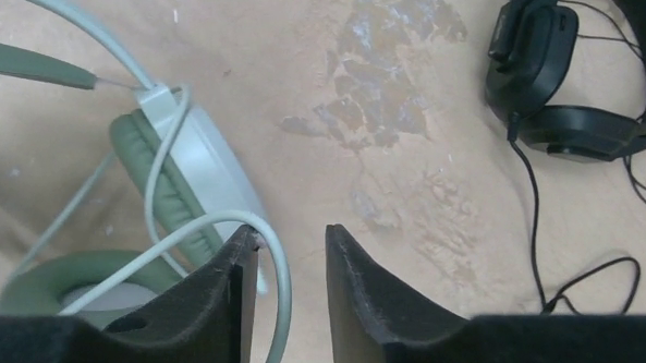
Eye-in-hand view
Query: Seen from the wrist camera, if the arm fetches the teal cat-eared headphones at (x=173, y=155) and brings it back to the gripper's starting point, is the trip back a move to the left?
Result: no
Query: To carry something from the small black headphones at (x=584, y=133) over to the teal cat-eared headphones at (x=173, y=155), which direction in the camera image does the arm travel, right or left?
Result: left
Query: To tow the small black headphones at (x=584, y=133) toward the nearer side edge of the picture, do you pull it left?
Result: no
